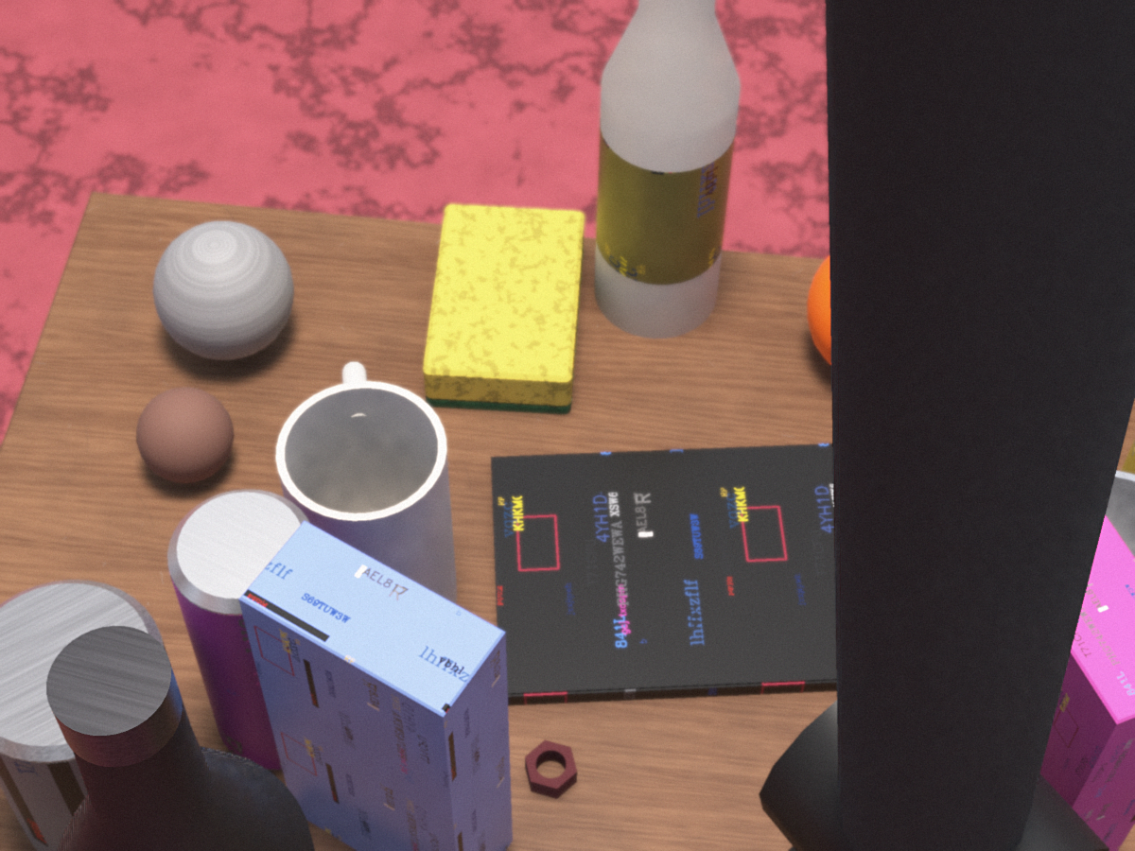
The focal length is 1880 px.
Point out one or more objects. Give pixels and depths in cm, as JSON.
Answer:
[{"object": "box", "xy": [381, 701], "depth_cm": 61.7}, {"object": "ball", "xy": [223, 290], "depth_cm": 84.4}]

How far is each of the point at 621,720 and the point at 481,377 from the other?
0.566ft

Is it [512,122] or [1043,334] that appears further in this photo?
[512,122]

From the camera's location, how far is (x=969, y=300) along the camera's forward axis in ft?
0.97

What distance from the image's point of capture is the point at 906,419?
33.8cm

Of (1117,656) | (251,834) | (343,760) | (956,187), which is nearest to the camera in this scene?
(956,187)

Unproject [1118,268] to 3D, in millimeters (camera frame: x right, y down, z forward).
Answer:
(86, -24, 292)

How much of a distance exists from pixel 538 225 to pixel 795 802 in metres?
0.39

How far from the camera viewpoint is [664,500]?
838 mm

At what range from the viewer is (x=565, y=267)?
35.12 inches

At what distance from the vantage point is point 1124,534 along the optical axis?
29.60 inches

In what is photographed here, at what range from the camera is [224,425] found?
2.732ft

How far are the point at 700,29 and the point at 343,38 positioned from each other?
46.99 inches

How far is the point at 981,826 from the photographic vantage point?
52.2cm

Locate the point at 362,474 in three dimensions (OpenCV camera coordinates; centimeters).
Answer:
(-8.6, 2.1, 79.5)

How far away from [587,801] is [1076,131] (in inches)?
21.38

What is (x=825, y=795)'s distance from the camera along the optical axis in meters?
0.59

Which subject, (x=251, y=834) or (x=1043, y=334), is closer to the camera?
(x=1043, y=334)
